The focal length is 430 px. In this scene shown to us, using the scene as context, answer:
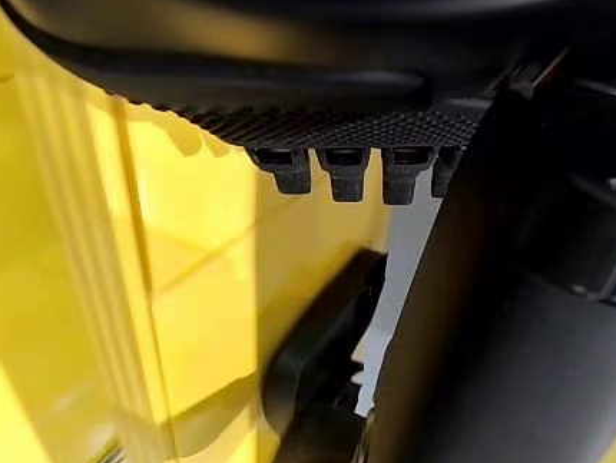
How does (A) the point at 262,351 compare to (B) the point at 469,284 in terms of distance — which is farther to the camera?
(A) the point at 262,351

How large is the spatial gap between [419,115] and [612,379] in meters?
0.05

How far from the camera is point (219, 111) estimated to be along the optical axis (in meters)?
0.08

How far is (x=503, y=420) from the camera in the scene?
6.5 centimetres

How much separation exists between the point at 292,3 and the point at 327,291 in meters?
0.44

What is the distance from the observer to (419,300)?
74mm

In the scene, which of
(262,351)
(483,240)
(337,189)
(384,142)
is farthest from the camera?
(262,351)

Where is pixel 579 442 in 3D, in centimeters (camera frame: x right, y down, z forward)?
(4.3, 3.4, 6.3)

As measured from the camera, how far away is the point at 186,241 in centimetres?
26.7

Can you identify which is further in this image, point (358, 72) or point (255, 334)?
point (255, 334)

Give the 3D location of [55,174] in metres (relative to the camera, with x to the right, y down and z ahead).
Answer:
(-0.125, -0.029, 0.241)

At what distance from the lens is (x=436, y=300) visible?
69 millimetres

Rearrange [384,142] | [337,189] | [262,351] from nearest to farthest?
1. [384,142]
2. [337,189]
3. [262,351]

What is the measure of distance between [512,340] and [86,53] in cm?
7.5

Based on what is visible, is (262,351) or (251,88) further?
(262,351)

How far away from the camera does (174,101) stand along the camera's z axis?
8.0 cm

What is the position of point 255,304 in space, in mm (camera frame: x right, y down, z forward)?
(-42, 60, 368)

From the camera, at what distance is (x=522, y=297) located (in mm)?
56

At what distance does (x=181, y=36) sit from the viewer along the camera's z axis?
0.210 feet

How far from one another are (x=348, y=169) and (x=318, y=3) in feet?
0.30

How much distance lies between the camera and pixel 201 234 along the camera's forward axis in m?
0.27

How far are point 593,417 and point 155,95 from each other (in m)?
0.09
